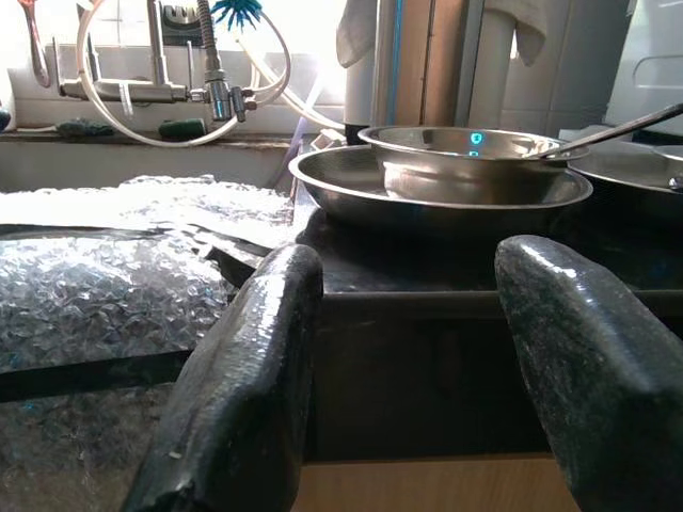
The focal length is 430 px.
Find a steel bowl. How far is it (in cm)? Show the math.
Pixel: (465, 165)
Edge pixels: (378, 161), (562, 170)
Span in pixels = √((562 - 378)² + (170 - 161)²) = 184 px
Physical span ≈ 11.0 cm
Distance from the camera = focal length · physical span / span in pixels = 430 · 11.0 / 184 = 25.7 cm
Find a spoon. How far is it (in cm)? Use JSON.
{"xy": [617, 130], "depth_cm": 22.3}
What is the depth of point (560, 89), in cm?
67.2
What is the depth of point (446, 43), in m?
0.42
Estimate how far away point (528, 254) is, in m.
0.08
